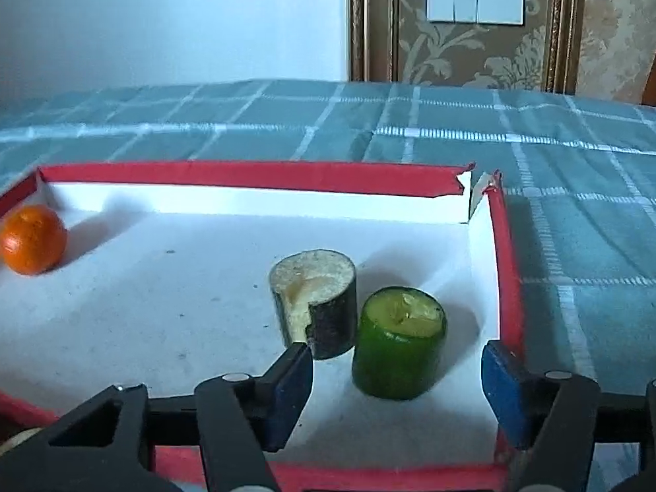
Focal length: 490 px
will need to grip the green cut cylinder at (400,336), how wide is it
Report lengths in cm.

I'd put it at 3.2 cm.

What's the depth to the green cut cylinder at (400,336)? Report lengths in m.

Its depth is about 0.171 m.

